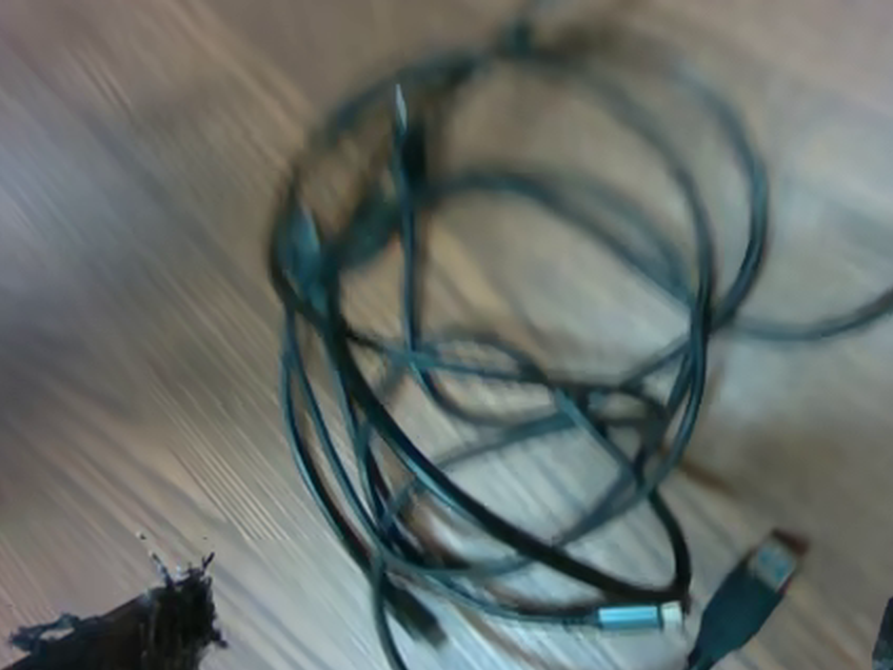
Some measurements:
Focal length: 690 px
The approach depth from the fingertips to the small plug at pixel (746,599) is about ninety-five millimetres.
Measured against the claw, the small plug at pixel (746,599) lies right.
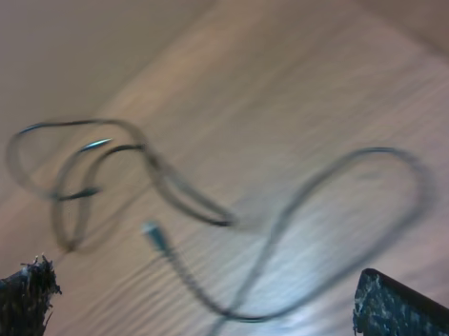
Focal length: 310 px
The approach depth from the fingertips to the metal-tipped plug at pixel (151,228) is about two hundred thirty millimetres.
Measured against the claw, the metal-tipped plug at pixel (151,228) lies left.
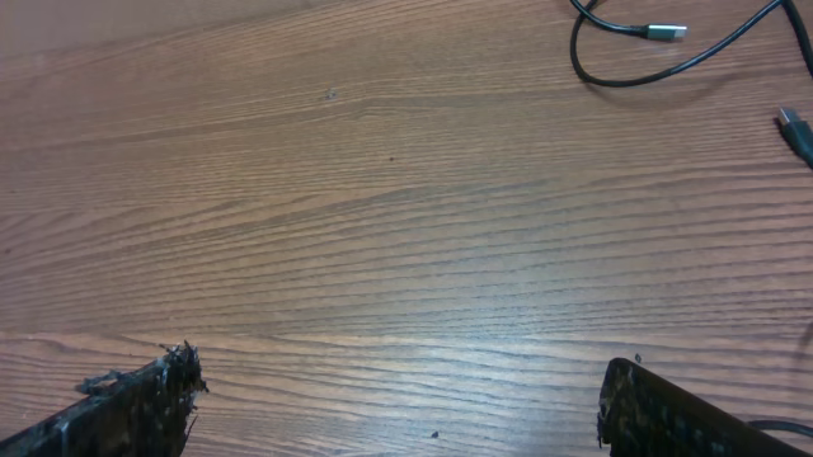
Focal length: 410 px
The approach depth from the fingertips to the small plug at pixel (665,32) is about three hundred seventeen millimetres.
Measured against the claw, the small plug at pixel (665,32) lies right.
